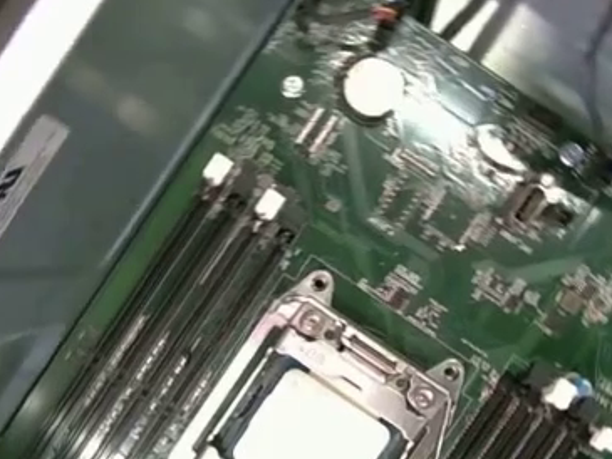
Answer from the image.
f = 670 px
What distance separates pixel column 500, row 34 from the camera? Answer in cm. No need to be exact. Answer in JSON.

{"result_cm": 26}

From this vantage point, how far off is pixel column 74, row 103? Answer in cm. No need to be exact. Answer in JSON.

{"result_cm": 13}

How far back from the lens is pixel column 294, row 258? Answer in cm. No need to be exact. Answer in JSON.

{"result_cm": 24}

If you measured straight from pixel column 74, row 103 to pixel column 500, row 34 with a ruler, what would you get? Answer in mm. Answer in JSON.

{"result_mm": 184}

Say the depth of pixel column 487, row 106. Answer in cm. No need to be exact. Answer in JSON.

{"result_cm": 24}

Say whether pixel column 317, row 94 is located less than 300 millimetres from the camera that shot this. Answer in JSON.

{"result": true}

